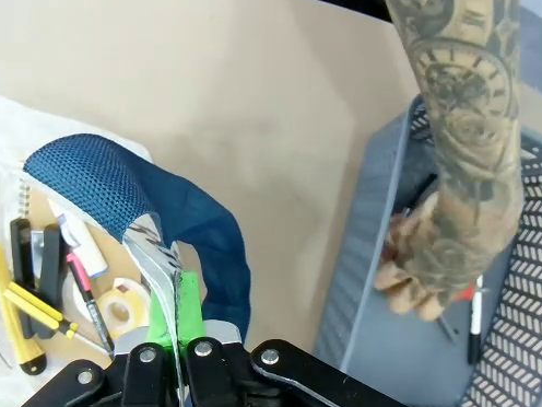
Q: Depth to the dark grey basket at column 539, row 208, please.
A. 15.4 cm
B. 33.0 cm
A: B.
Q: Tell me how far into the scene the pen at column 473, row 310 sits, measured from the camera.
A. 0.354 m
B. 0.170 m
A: A.
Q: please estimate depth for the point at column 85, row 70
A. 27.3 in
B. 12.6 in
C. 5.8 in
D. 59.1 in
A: B.
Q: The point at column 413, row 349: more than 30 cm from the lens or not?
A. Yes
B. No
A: A.
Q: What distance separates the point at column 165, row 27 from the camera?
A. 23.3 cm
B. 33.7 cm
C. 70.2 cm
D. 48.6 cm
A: B.
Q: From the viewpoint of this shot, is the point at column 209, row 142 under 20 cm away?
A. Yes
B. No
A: B.
